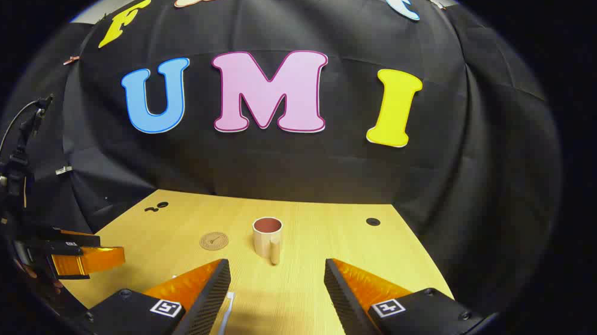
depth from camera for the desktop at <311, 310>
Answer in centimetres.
28.1
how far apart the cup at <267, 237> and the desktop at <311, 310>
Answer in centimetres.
21.7
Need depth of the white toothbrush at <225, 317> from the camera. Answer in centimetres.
23.9
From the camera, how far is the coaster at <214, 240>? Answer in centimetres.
47.8
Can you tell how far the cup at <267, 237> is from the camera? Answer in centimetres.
40.9
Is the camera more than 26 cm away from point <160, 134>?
yes
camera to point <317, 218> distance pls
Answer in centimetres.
63.1
